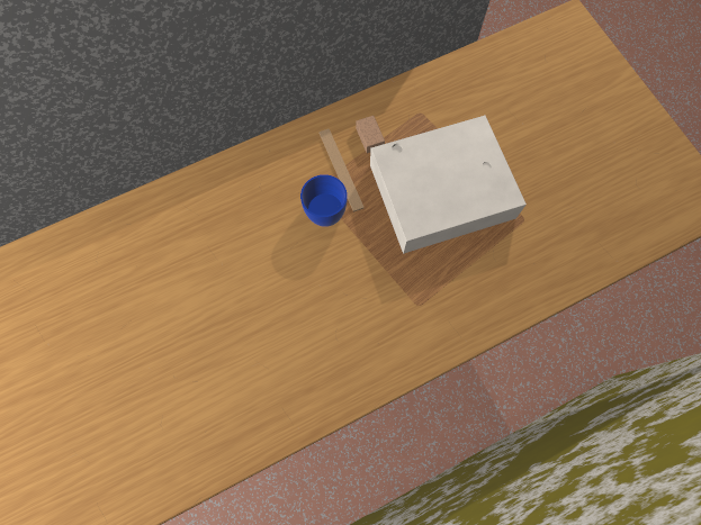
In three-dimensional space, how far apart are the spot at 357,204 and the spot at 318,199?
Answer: Roughly 2.7 inches
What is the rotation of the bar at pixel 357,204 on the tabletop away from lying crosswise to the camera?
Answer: Roughly 68 deg
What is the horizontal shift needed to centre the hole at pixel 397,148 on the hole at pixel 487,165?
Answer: Roughly 6.2 inches
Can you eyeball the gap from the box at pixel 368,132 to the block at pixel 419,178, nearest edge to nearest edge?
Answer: Roughly 0.9 inches
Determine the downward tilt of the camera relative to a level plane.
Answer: Roughly 72 deg
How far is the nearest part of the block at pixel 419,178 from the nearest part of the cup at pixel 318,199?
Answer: Roughly 2.6 inches
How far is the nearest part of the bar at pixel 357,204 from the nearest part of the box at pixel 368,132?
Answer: Roughly 1.8 inches
